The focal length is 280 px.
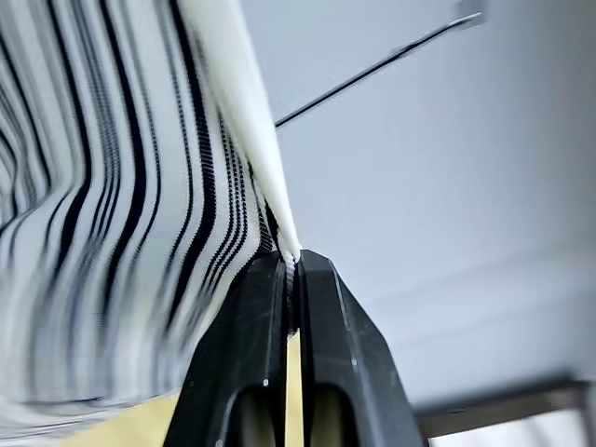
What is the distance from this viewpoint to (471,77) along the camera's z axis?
88.1 centimetres

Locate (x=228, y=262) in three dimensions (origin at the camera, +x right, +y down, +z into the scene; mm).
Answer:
(-24, 8, 97)

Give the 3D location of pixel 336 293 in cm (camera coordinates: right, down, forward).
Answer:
(1.0, 1.3, 6.9)

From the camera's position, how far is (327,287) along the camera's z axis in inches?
2.83

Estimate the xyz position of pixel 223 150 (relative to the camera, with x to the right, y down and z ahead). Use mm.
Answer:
(-22, -27, 85)

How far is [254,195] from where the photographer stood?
79mm

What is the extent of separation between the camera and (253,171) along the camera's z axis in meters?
0.077

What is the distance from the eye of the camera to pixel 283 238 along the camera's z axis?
8.3 centimetres

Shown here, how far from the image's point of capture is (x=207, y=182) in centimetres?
9.1

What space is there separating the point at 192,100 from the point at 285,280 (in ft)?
0.193

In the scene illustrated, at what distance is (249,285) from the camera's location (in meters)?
0.070

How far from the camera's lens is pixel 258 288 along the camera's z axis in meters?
0.070

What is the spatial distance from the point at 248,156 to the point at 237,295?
0.037 metres

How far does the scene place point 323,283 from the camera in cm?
7.3
